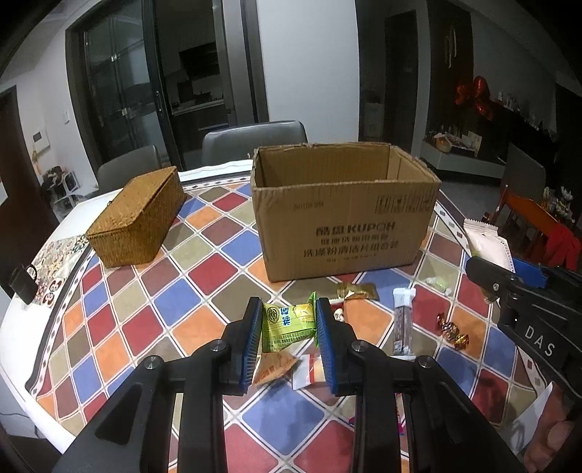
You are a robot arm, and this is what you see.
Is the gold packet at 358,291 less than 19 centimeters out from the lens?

No.

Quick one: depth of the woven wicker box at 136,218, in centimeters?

Depth: 32.7 centimeters.

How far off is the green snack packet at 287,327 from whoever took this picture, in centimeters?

Its depth is about 10.8 centimeters.

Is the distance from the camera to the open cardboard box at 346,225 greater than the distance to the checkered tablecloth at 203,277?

No.

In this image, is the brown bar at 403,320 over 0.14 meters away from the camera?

Yes.

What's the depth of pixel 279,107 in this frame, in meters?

Roughly 1.196 meters.

